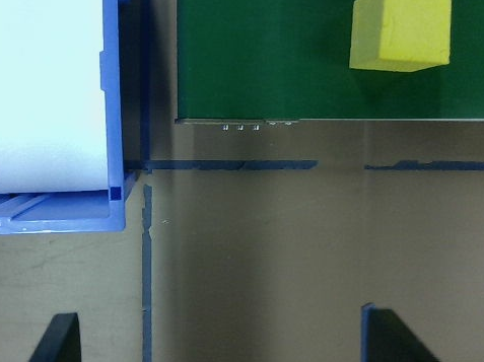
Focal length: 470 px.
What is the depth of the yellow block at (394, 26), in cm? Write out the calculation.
Real size ≈ 8.0 cm
Edges: (352, 24), (450, 30)
Size in the image = √((450 − 352)² + (30 − 24)²) = 98 px
Depth = focal length × real size / size in the image = 470 × 8.0 / 98 = 38.4 cm
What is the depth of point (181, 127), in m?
0.499
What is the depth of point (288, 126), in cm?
50.3
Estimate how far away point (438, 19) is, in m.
0.375
